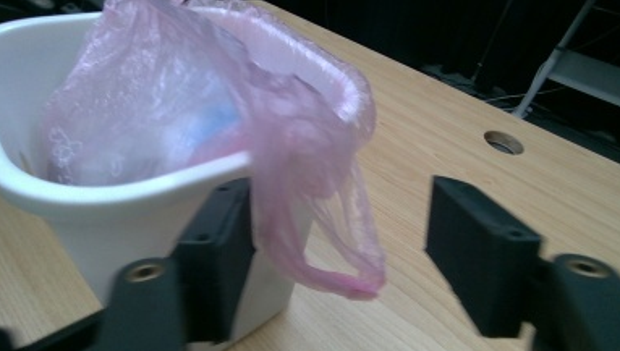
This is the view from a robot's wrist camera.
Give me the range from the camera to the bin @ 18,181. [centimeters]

9.0 centimeters or so.

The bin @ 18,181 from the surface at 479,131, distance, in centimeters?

About 46.4 centimeters.

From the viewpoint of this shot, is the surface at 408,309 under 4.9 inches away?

No

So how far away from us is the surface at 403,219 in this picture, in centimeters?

31.3 centimeters or so.

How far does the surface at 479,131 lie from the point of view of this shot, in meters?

Roughly 0.447 meters.

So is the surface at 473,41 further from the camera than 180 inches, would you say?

No

